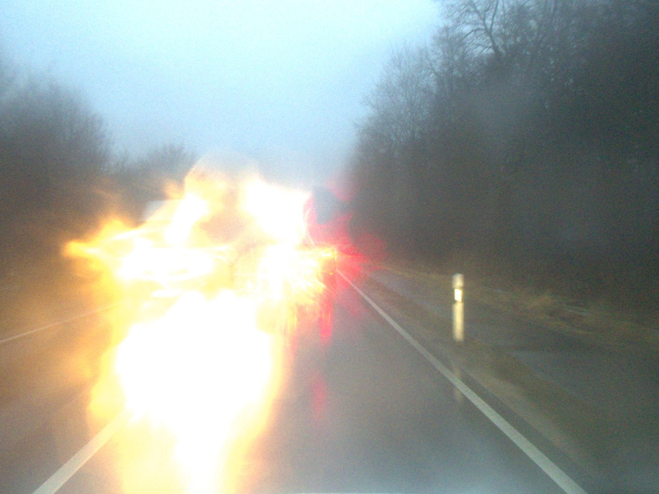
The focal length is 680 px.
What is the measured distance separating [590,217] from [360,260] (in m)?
12.0

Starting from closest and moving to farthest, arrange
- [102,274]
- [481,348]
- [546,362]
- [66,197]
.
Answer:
[546,362]
[481,348]
[66,197]
[102,274]

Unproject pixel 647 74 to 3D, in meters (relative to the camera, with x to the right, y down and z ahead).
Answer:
(8.77, -4.53, 18.83)

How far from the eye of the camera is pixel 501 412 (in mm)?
6371

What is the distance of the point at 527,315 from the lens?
16.2 m

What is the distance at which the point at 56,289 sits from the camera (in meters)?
30.5

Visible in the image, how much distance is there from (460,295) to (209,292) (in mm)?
7660

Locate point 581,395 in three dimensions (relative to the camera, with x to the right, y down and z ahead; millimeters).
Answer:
(2757, 1552, 7505)

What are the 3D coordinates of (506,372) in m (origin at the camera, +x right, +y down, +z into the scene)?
(2.20, 1.48, 8.50)

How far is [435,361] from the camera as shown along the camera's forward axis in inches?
365

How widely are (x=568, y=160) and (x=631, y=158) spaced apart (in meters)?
2.39

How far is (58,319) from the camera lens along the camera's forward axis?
14.8m

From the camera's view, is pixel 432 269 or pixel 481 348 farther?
pixel 432 269

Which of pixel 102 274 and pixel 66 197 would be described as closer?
pixel 66 197

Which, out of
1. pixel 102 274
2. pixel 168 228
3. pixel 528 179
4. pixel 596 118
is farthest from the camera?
pixel 528 179

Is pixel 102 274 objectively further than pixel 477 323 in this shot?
Yes

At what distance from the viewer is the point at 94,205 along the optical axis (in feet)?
122

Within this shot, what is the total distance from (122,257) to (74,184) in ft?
16.4

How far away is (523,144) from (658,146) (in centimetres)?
2215

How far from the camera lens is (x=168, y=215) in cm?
1840

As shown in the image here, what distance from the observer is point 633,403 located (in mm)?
7432

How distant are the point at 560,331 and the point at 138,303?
32.2 feet

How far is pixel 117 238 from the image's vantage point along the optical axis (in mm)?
34961
